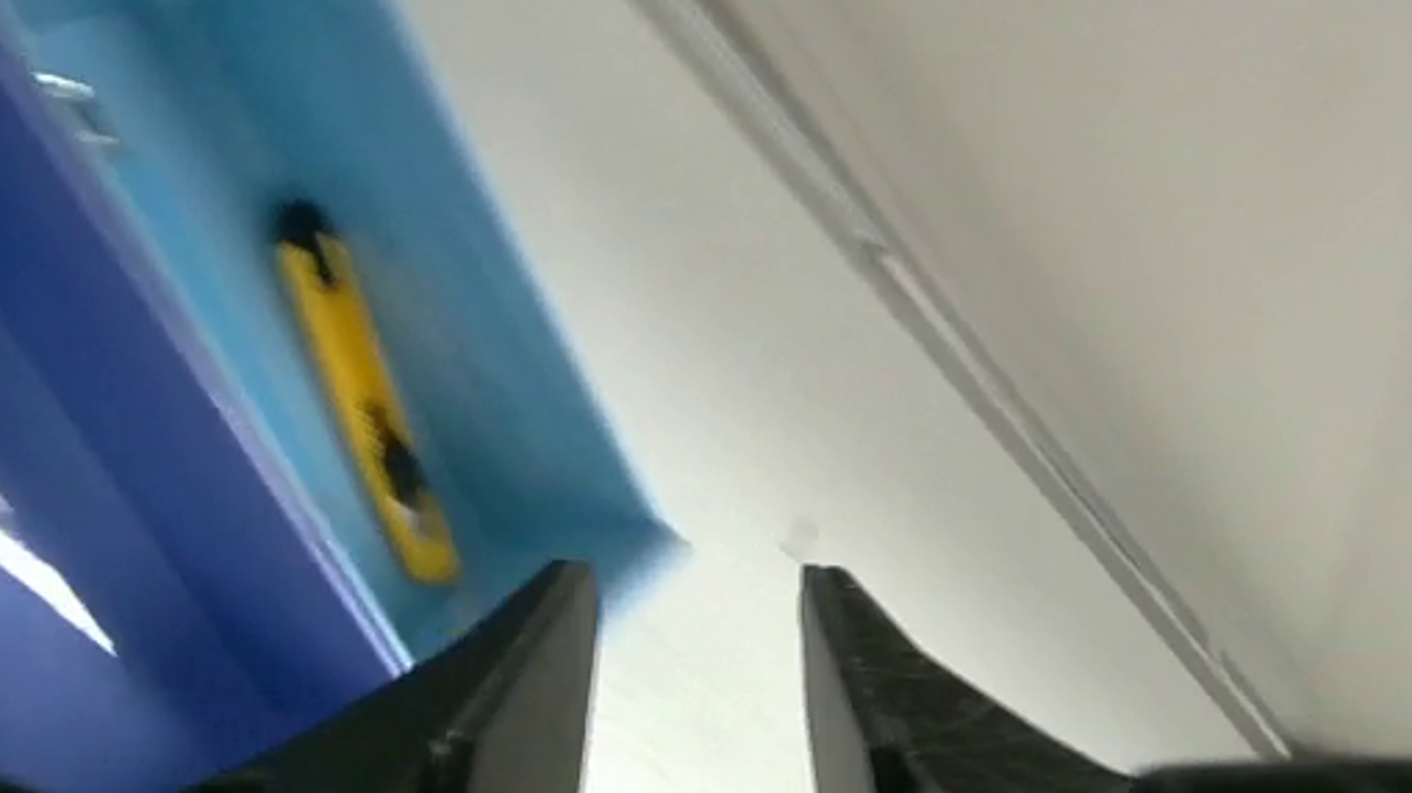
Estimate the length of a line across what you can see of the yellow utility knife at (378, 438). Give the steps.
Real size ≈ 10.0 cm
Edges: (293, 204), (431, 582)
Size in the image = √((431 - 293)² + (582 - 204)²) = 402 px
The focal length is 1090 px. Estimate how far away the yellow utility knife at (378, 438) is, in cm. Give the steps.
Depth = focal length × real size / size in the image = 1090 × 10.0 / 402 = 27.1 cm
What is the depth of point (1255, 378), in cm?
49.6
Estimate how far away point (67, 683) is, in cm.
22.7
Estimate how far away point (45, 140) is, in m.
0.18
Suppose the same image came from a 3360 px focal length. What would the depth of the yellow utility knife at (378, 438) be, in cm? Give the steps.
Depth = focal length × real size / size in the image = 3360 × 10.0 / 402 = 83.6 cm
